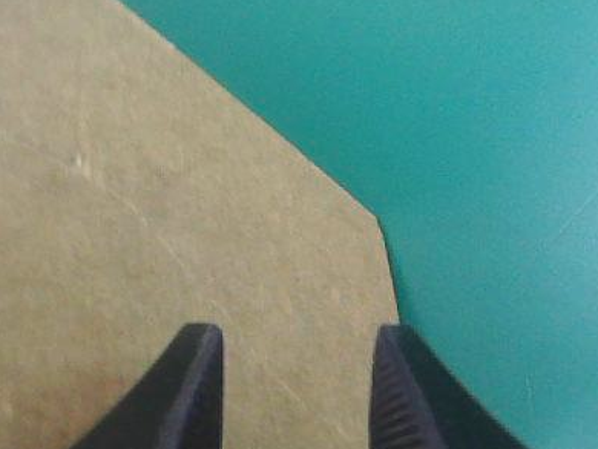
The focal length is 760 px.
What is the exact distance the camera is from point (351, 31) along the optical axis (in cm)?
28.8

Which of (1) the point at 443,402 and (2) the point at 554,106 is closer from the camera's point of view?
(1) the point at 443,402

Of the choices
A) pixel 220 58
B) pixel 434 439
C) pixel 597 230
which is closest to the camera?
pixel 434 439

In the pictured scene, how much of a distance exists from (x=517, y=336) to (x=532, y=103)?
0.243ft

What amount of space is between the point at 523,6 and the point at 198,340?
7.43 inches

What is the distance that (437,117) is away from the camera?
10.34 inches

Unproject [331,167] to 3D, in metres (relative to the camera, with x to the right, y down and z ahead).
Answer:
(0.012, -0.021, 0.284)

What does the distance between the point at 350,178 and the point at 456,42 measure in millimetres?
61

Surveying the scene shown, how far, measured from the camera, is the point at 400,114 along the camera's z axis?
0.27 meters

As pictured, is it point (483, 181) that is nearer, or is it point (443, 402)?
point (443, 402)

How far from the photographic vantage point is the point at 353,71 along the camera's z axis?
0.28 m

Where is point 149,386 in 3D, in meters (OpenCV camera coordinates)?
(-0.019, 0.020, 0.097)

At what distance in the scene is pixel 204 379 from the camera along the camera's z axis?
3.99 inches

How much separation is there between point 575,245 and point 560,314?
21 millimetres

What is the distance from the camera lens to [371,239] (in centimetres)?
25.0

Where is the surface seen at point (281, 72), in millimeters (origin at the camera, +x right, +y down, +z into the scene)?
(-7, -62, 305)

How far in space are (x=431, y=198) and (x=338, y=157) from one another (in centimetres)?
4.2

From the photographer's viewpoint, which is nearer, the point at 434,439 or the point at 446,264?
the point at 434,439

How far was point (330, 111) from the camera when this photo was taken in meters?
0.29

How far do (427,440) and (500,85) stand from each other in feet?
0.61

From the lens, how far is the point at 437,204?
258 mm

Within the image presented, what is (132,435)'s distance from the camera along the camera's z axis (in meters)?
0.09

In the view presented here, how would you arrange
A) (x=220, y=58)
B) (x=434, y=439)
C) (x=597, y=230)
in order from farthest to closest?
(x=220, y=58)
(x=597, y=230)
(x=434, y=439)
